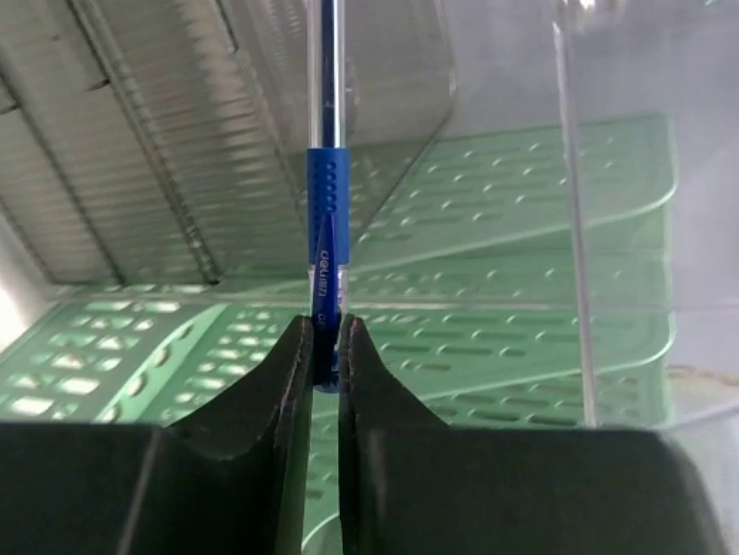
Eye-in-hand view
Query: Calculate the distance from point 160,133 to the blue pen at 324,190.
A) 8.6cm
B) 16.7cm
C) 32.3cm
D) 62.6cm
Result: A) 8.6cm
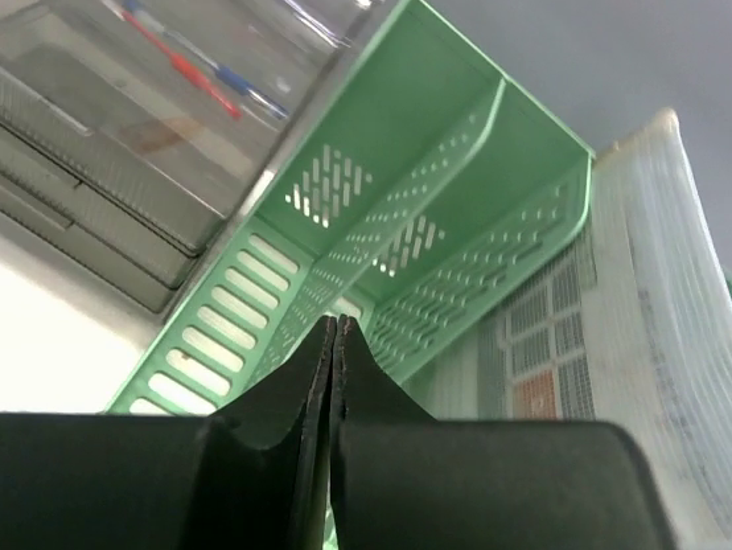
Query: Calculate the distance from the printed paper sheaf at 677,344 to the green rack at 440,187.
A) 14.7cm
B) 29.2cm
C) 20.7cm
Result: A) 14.7cm
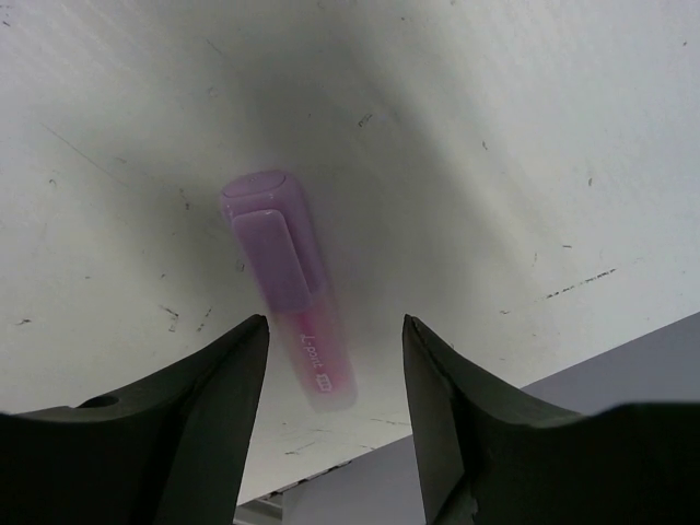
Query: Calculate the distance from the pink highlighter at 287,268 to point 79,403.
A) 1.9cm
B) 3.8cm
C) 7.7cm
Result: C) 7.7cm
